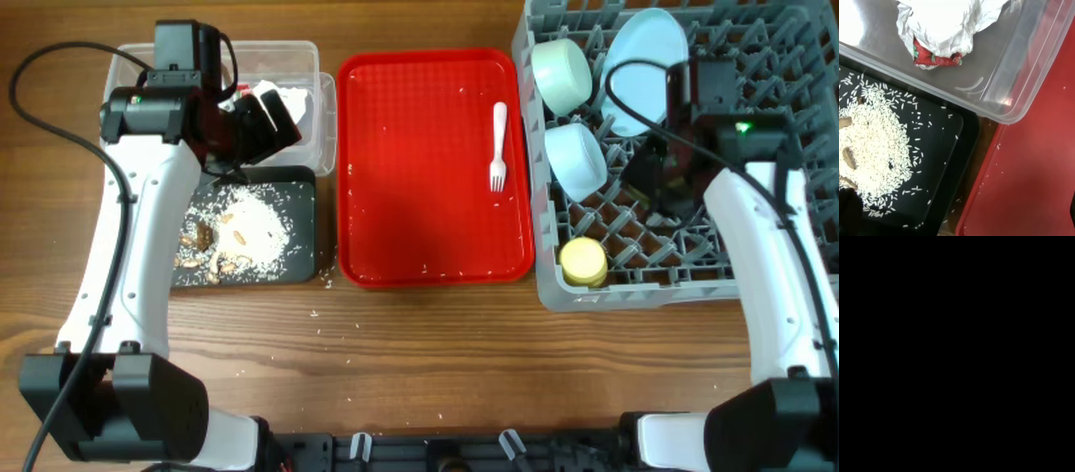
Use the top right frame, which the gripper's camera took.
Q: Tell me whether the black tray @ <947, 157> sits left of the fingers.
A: yes
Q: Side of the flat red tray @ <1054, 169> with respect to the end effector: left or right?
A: From what I can see, right.
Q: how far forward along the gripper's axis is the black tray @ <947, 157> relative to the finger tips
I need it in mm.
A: That'd be 168 millimetres.
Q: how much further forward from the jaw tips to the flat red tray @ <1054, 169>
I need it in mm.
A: That'd be 192 millimetres.
